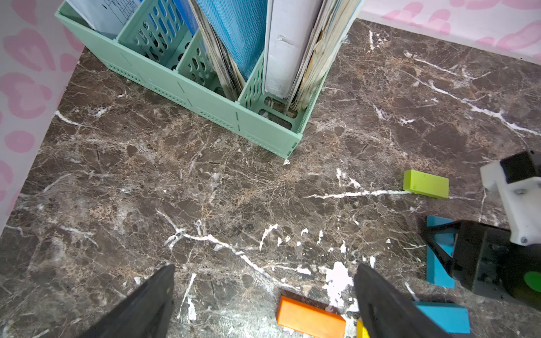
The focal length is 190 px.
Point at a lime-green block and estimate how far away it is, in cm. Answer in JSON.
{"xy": [423, 183], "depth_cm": 28.9}
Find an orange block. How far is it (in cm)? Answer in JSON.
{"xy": [301, 317], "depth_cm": 25.2}
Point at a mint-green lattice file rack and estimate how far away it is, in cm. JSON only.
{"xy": [155, 53], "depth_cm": 28.3}
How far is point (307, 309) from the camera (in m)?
0.254
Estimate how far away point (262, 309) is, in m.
0.262
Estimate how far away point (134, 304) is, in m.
0.068
